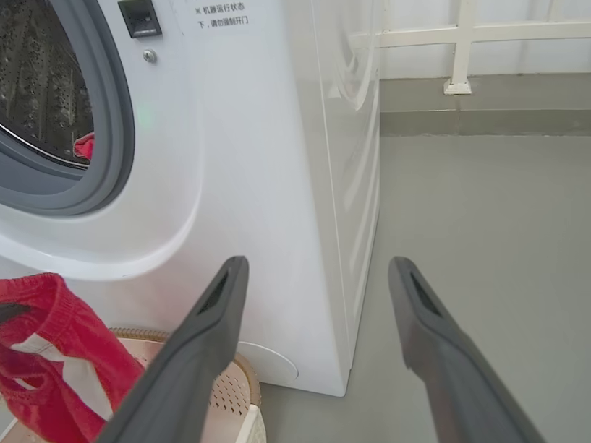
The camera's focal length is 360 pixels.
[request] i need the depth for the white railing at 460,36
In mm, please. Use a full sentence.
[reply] The white railing at 460,36 has a depth from the camera of 825 millimetres.
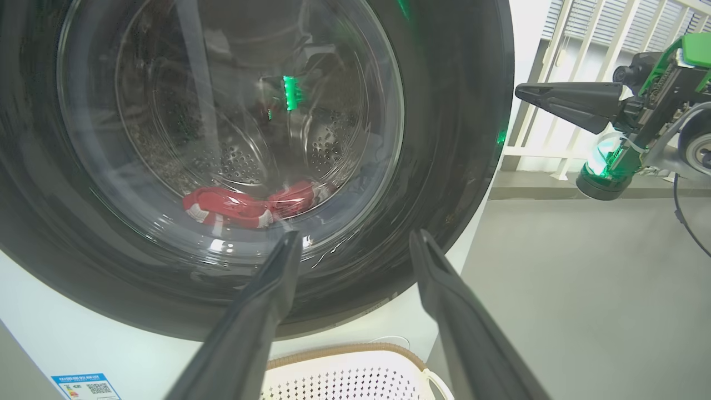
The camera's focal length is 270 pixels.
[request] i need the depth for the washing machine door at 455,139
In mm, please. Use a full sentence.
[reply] The washing machine door at 455,139 has a depth from the camera of 259 millimetres.
